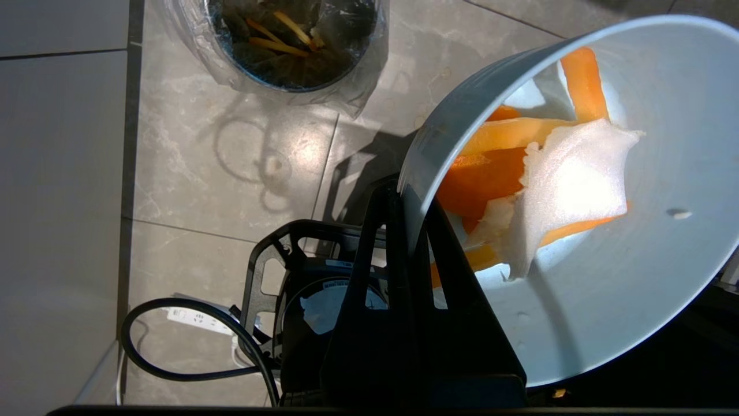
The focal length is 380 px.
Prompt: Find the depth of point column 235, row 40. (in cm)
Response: About 45 centimeters from the camera.

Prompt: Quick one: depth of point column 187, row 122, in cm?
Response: It's 73 centimeters away.

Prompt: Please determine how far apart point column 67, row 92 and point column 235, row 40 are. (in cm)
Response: 21 centimeters

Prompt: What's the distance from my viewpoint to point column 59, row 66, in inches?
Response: Close to 17 inches.

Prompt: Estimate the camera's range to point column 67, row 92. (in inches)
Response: Roughly 18 inches from the viewpoint.

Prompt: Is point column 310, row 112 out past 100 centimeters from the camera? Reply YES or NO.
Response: NO.

